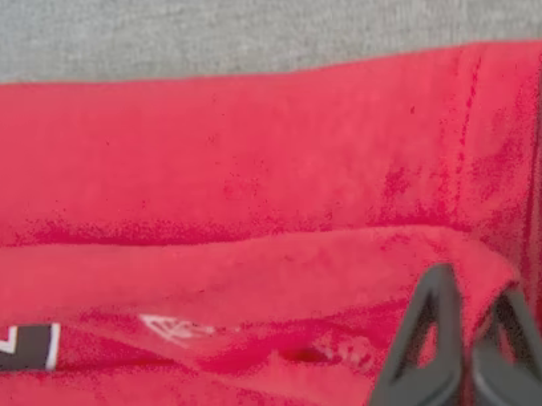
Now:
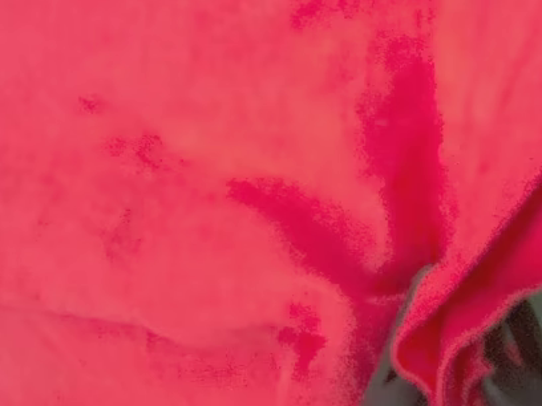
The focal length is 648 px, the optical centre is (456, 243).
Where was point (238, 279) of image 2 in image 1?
[174, 395]
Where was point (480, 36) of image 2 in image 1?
[360, 194]
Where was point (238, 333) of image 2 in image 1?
out of view
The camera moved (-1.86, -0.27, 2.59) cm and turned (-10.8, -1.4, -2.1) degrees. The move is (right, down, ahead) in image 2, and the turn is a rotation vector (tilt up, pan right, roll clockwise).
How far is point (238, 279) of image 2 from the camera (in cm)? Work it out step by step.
Match in image 1: (174, 395)
Lens distortion: small
Corrected for the turn = (174, 395) rotated by (10.8, 1.4, 2.1) degrees = (196, 260)
Disparity in x = 196 − 238 = -42 px
Pixels from centre = 196 − 456 = -260 px
Depth = (focal length × move right − pixels from centre × move ahead) / disparity = (648 × (-1.86) − (-260) × 2.59) / (-42) = (-1205.28 − (-673.4)) / (-42) = -531.88 / (-42) = 12.7 cm
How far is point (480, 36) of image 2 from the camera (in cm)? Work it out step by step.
Match in image 1: (360, 194)
Lens distortion: small
Corrected for the turn = (360, 194) rotated by (10.8, 1.4, 2.1) degrees = (377, 65)
Disparity in x = 377 − 480 = -103 px
Pixels from centre = 377 − 456 = -79 px
Depth = (focal length × move right − pixels from centre × move ahead) / disparity = (648 × (-1.86) − (-79) × 2.59) / (-103) = (-1205.28 − (-204.61)) / (-103) = -1000.67 / (-103) = 9.7 cm
